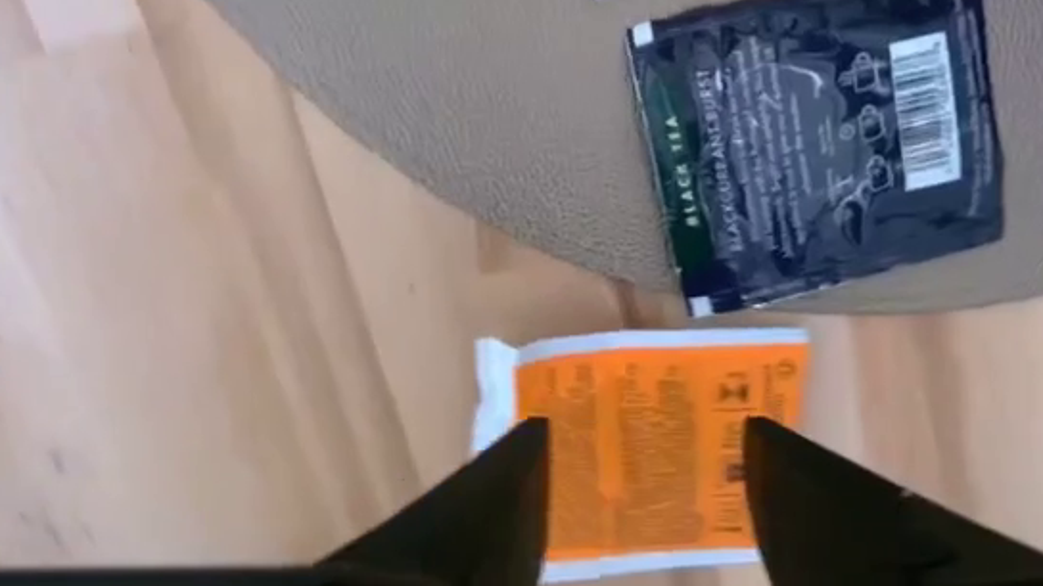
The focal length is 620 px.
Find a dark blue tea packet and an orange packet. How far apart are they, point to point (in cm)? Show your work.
Dark blue tea packet: at (811, 89), depth ≈ 13.1 cm
Orange packet: at (647, 393), depth ≈ 14.3 cm
Difference across the image ≈ 7.4 cm
Depth difference = 14.3 - 13.1 = 1.2 cm
Straight-line distance = sqrt(difference across the image^2 + depth difference^2) = sqrt(7.4^2 + 1.2^2) = 7.5 cm
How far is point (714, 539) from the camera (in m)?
0.155
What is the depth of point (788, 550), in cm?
8.6
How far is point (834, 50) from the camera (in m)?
0.130
